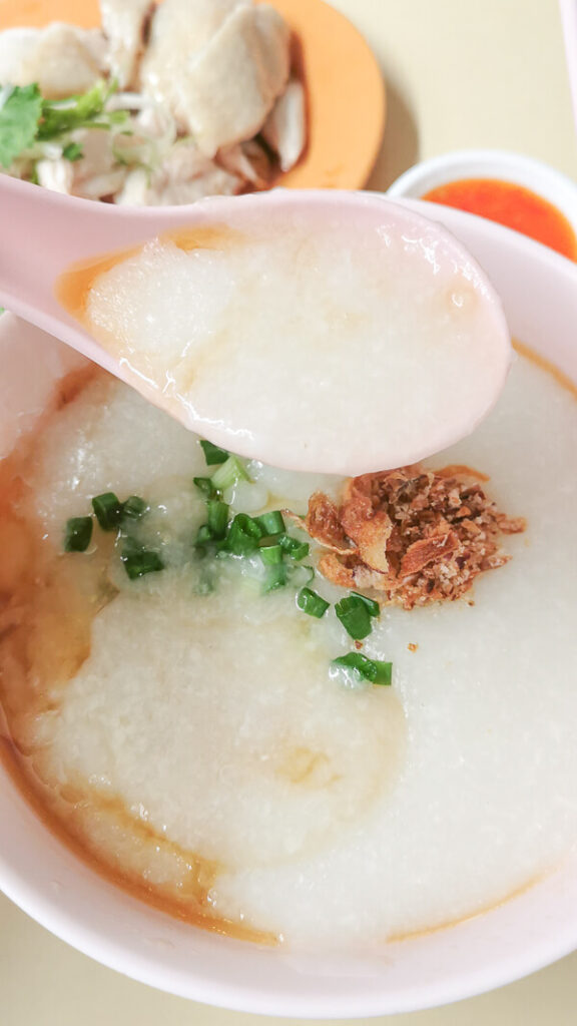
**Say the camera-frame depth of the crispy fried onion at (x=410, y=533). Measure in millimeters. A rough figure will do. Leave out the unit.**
254

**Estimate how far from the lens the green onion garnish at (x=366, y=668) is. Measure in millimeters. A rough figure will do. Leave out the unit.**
250

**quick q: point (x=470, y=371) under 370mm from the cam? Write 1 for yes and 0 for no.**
1

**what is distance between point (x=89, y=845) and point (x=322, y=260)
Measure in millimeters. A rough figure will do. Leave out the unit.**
113

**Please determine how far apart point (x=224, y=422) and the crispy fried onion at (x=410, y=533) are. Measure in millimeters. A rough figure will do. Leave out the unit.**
47

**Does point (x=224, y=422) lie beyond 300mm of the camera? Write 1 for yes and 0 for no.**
0

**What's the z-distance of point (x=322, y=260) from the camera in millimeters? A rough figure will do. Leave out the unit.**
229

